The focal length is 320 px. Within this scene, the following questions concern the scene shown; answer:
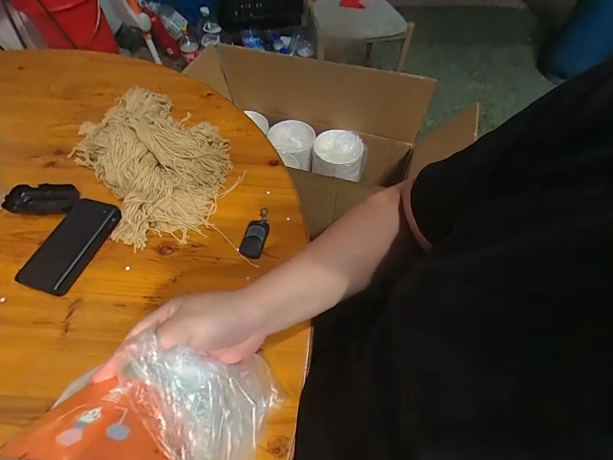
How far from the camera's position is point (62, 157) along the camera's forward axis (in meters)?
0.602

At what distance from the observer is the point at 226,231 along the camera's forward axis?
52.3 centimetres

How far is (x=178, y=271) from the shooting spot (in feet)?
1.587

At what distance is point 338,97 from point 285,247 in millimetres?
747

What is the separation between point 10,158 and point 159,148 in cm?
32.2

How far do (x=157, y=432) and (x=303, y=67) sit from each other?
960 mm

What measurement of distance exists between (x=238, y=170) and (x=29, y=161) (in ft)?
1.293

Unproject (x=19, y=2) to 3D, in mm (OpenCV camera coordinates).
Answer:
(-995, -788, 1099)

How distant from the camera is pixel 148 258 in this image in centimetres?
49.2

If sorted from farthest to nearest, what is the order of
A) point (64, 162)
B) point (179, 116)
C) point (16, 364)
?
point (179, 116)
point (64, 162)
point (16, 364)

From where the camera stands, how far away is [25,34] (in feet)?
4.277

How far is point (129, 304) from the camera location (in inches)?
17.78

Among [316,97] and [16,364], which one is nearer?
[16,364]

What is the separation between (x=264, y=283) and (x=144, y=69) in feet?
2.181

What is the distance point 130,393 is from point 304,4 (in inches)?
87.47

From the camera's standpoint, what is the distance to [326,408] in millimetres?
358

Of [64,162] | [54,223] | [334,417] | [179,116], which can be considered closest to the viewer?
[334,417]

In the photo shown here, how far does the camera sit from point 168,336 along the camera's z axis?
30.4 centimetres

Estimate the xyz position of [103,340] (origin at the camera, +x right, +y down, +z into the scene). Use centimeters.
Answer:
(-27.1, 14.7, 42.3)

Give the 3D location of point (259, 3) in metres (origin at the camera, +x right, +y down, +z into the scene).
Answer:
(-0.255, -1.217, 1.705)

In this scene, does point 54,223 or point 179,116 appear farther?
point 179,116

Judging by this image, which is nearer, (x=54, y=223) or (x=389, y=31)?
(x=54, y=223)

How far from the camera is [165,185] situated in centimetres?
50.7
